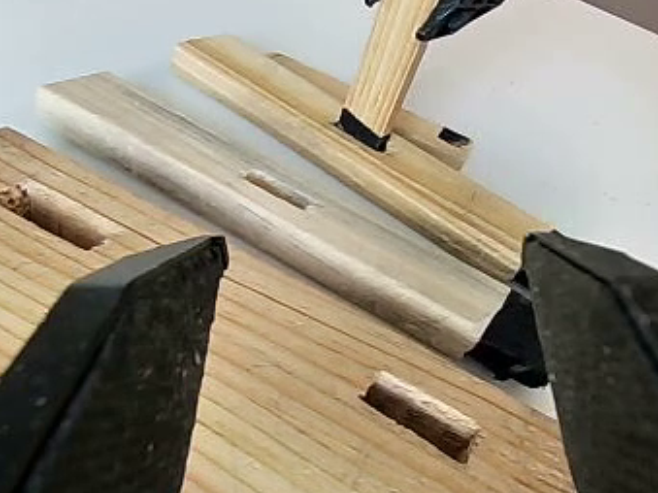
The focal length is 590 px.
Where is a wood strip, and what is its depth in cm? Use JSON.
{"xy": [406, 282], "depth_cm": 22.6}
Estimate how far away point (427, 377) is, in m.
0.183
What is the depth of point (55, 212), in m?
0.190
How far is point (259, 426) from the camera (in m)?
0.155
